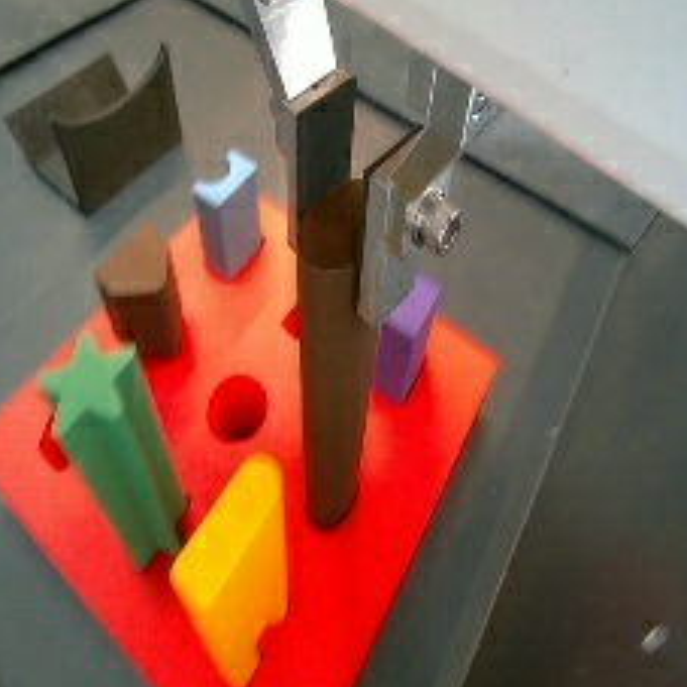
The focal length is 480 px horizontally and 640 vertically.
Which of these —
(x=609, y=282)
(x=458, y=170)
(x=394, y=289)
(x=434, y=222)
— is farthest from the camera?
(x=458, y=170)

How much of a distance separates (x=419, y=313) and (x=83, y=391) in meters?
0.17

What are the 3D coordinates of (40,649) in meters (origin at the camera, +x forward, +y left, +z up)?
(0.253, 0.171, -0.129)

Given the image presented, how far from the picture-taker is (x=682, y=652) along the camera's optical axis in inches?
6.35

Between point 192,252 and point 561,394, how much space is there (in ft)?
0.94

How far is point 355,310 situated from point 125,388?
0.300 feet

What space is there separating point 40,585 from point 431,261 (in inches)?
13.41

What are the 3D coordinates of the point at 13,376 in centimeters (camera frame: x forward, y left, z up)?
(33.6, 24.5, -1.9)

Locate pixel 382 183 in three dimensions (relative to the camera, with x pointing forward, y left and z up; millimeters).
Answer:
(110, -9, 28)

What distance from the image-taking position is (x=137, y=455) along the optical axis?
0.18 m

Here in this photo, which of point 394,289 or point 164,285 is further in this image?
point 164,285

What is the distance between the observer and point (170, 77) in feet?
1.46

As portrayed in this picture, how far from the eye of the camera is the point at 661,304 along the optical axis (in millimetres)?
321

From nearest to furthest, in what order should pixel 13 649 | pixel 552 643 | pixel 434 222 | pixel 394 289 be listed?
pixel 434 222
pixel 394 289
pixel 552 643
pixel 13 649

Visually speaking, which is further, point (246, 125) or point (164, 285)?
point (246, 125)

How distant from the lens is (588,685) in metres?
0.19

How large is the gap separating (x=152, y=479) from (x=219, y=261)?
5.99 inches

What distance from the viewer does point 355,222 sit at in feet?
0.47

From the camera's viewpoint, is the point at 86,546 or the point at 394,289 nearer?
the point at 394,289

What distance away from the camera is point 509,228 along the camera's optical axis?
17.70 inches

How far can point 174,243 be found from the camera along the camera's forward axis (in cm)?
34.3

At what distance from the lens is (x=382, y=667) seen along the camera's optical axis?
26.4cm

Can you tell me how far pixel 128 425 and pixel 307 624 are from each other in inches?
4.64
